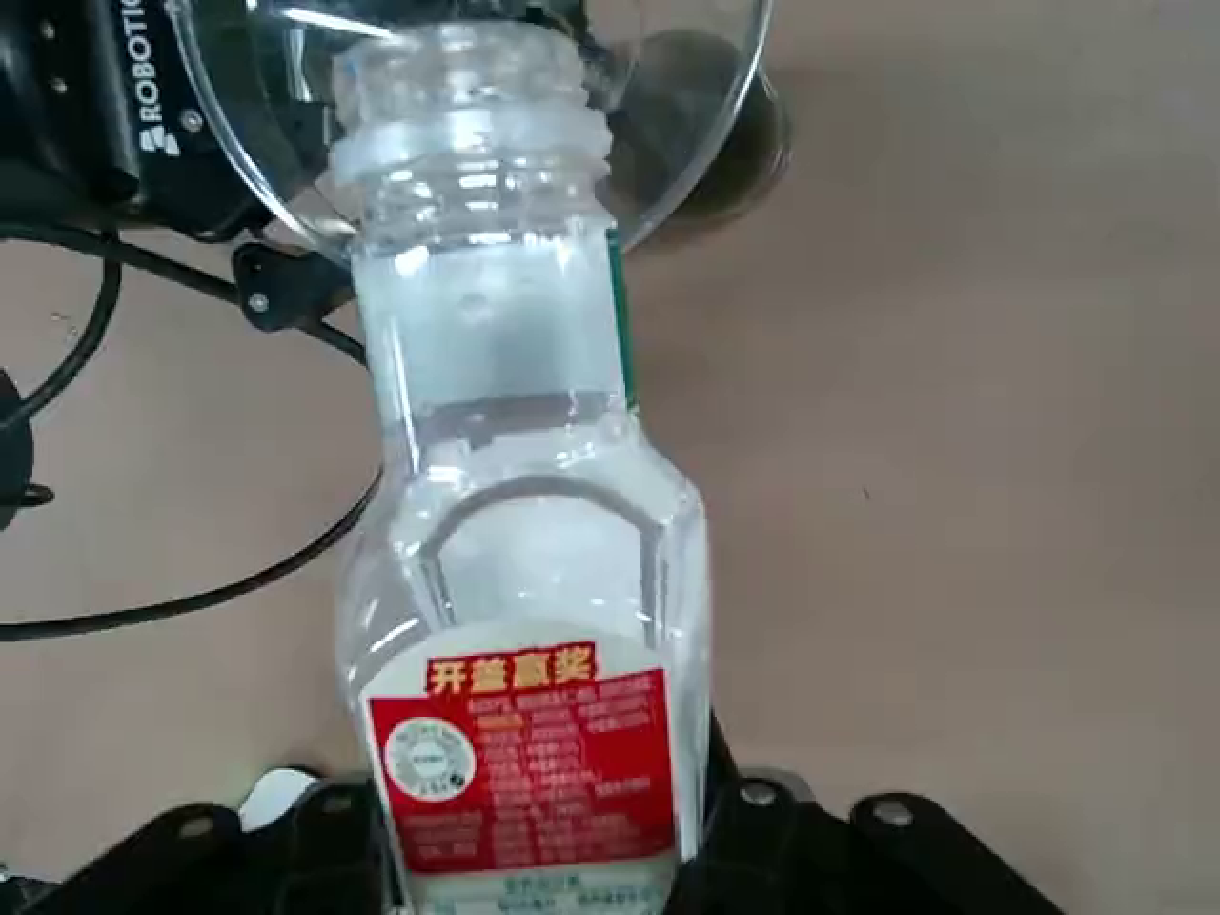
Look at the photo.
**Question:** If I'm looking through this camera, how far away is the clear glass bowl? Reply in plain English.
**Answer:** The depth is 179 mm.

